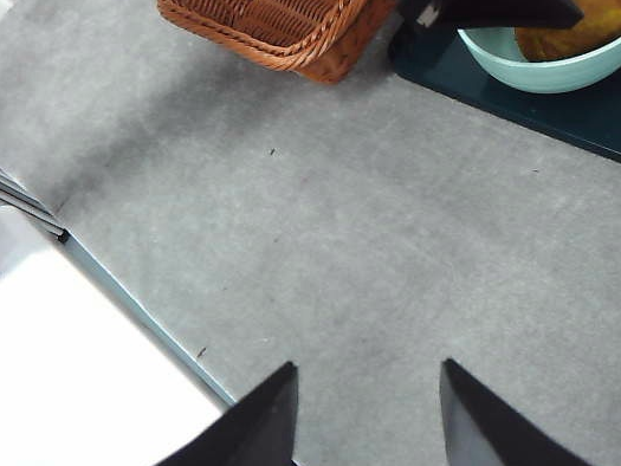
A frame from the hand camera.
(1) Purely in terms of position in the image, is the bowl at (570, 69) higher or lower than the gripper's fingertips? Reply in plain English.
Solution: The bowl at (570, 69) is higher in the image.
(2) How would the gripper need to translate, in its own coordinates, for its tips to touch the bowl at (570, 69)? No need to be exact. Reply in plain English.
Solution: Should be 11 cm to the right, 6 cm up and 20 cm forward.
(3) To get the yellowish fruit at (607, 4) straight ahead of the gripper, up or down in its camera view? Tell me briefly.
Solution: Up from the camera's view.
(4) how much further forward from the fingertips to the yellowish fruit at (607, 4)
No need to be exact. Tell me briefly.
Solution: 22 cm along the approach axis.
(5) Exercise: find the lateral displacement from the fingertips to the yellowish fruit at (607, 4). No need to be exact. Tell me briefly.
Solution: About 13 cm to the right.
